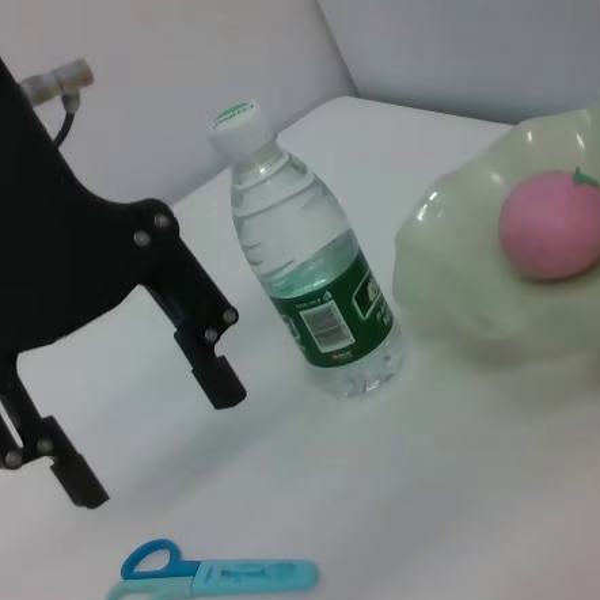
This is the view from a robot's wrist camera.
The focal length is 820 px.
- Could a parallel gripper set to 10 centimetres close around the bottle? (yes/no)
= Yes
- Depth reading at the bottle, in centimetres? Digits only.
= 43.0
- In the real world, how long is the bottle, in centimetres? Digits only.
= 17.9
